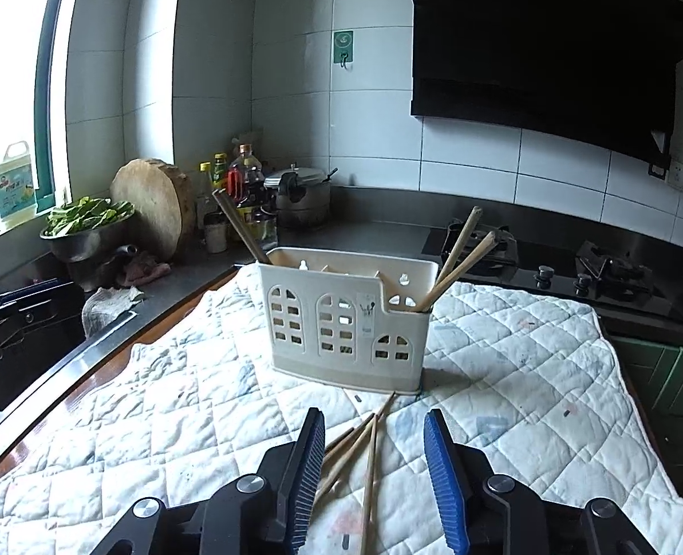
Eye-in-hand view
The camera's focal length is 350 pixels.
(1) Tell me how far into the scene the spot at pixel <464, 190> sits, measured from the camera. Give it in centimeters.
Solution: roughly 112.8 centimetres
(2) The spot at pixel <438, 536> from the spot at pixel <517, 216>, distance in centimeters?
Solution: roughly 107.7 centimetres
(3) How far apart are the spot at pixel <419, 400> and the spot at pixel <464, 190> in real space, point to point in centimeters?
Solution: roughly 92.8 centimetres
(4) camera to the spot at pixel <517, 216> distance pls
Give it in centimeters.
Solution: roughly 106.8 centimetres
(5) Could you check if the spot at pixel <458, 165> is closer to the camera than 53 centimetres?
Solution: no
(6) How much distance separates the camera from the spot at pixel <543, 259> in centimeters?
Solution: roughly 92.6 centimetres
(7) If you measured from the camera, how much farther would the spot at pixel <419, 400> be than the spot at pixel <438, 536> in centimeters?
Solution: roughly 16.1 centimetres
